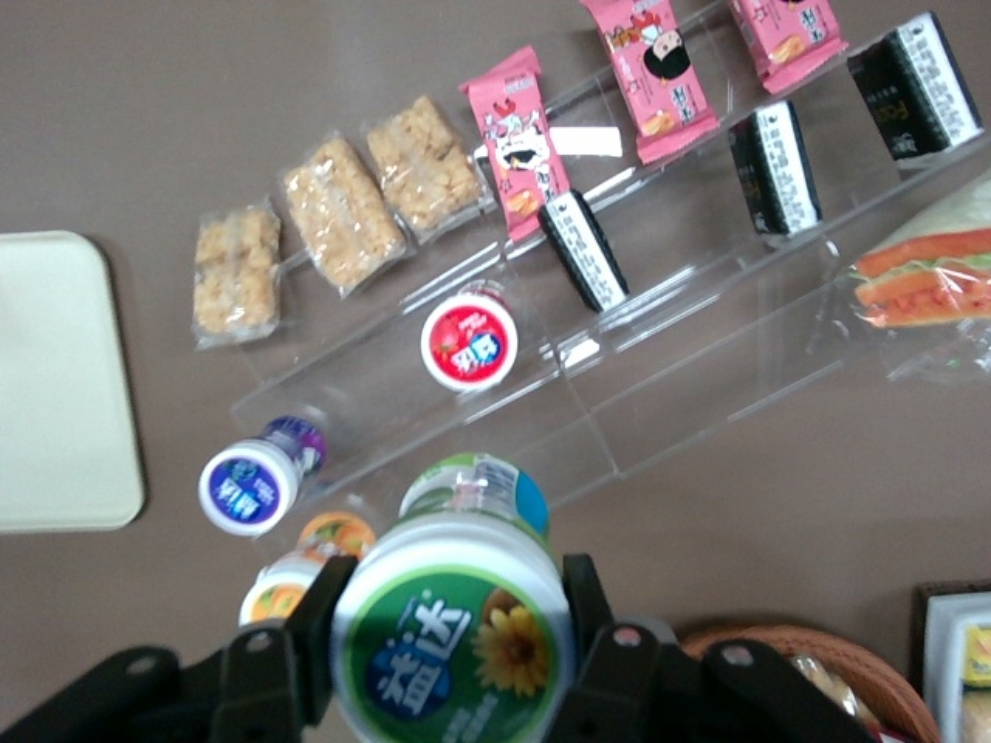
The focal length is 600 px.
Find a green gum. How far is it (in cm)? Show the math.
Position in the image: (452, 624)
Edge pixels: (341, 598), (565, 598)
Apparent size = 565 - 341 = 224 px
Real size ≈ 4.7 cm
Depth = focal length * real size / apparent size = 600 * 4.7 / 224 = 12.6 cm
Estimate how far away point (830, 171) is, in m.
0.469
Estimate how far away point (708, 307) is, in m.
0.498
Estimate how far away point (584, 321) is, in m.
0.503
